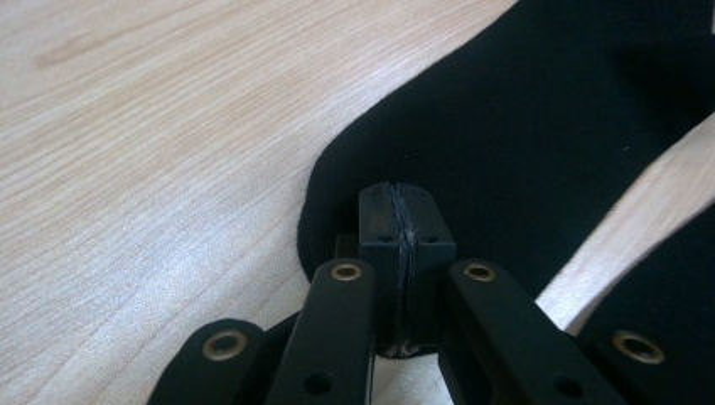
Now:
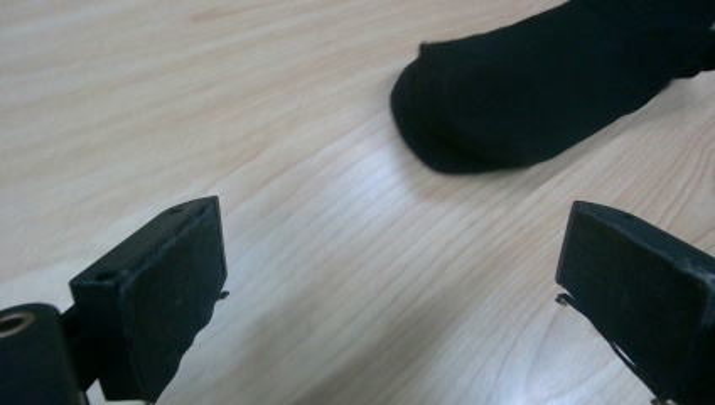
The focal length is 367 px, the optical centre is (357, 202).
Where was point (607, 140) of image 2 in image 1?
[644, 190]
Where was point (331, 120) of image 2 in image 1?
[242, 214]
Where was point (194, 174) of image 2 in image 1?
[43, 339]
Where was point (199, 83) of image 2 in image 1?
[51, 176]
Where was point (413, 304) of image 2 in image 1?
out of view
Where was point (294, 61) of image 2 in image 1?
[188, 117]
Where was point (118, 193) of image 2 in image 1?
out of view
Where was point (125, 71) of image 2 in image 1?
out of view
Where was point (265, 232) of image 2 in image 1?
out of view
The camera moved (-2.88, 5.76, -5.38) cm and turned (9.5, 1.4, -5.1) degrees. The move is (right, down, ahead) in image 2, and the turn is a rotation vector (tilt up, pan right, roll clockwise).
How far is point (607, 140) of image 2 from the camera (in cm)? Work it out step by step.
Same point in image 1: (644, 190)
Lens distortion: small
Corrected for the turn = (644, 190) rotated by (-9.5, -1.4, 5.1) degrees = (631, 276)
Parallax in y = 276 - 140 = 136 px
Pixels from centre = 276 - 202 = 74 px
Depth = (focal length * move down - pixels from centre * move ahead) / parallax = (367 * 5.76 - 74 * (-5.38)) / 136 = (2113.92 - (-398.12)) / 136 = 2512.04 / 136 = 18.5 cm
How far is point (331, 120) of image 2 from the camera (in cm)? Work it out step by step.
Same point in image 1: (242, 214)
Lens distortion: small
Corrected for the turn = (242, 214) rotated by (-9.5, -1.4, 5.1) degrees = (227, 265)
Parallax in y = 265 - 120 = 145 px
Pixels from centre = 265 - 202 = 63 px
Depth = (focal length * move down - pixels from centre * move ahead) / parallax = (367 * 5.76 - 63 * (-5.38)) / 145 = (2113.92 - (-338.94)) / 145 = 2452.86 / 145 = 16.9 cm
